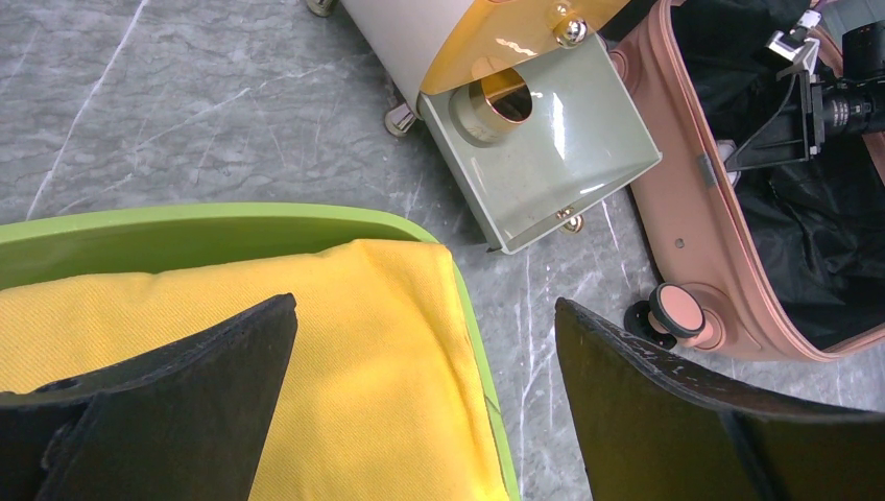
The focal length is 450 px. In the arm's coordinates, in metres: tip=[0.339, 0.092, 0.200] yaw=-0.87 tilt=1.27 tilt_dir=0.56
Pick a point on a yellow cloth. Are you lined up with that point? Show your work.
Yellow cloth: at (379, 435)
Spot straight below the gripper: (345, 348)
Offset right in the image ≈ 0.021 m
Offset up in the image ≈ -0.044 m
Image right, in the arm's axes = (cos(yaw), sin(yaw)) = (cos(-0.87), sin(-0.87)) = (0.645, -0.764)
Image up, in the arm's axes = (-sin(yaw), cos(yaw)) = (0.764, 0.645)
Move = offset right · image right + offset up · image up = 0.021 · (0.645, -0.764) + (-0.044) · (0.764, 0.645) = (-0.020, -0.044) m
Target = tip + move = (0.339, 0.092) + (-0.020, -0.044) = (0.319, 0.048) m
Length of the move = √((-0.020)² + (-0.044)²) = 0.048 m
Lined up (within 0.02 m)? 0.048 ≥ 0.02, so no
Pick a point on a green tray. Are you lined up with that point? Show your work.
Green tray: at (151, 239)
Spot straight below the gripper: (345, 348)
Offset right in the image ≈ -0.102 m
Offset up in the image ≈ 0.047 m
Image right, in the arm's axes = (cos(yaw), sin(yaw)) = (cos(-0.87), sin(-0.87)) = (0.645, -0.764)
Image up, in the arm's axes = (-sin(yaw), cos(yaw)) = (0.764, 0.645)
Move = offset right · image right + offset up · image up = -0.102 · (0.645, -0.764) + 0.047 · (0.764, 0.645) = (-0.030, 0.108) m
Target = tip + move = (0.339, 0.092) + (-0.030, 0.108) = (0.309, 0.200) m
Length of the move = √((-0.030)² + 0.108²) = 0.112 m
Lined up (within 0.02 m)? 0.112 ≥ 0.02, so no
